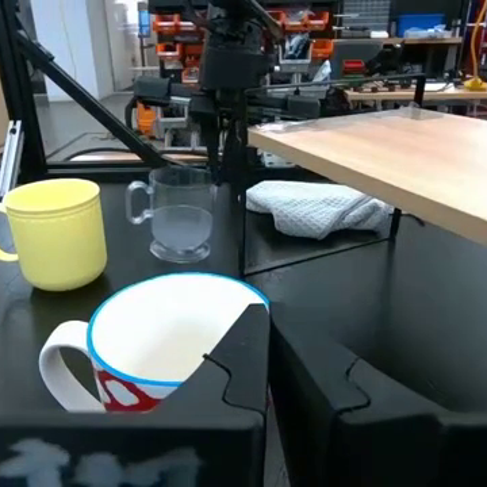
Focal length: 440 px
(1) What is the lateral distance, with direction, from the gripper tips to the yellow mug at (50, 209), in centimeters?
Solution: Left by 16.2cm.
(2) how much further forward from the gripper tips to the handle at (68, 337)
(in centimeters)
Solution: 8.6cm.
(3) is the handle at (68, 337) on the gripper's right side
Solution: No.
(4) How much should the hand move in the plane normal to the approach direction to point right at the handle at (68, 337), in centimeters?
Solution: Left by 8.6cm / down by 6.0cm.
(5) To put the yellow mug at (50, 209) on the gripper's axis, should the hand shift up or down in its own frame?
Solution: Down.
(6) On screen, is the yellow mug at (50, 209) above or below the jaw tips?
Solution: Above.
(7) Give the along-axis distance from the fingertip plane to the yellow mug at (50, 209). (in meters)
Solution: 0.272m.
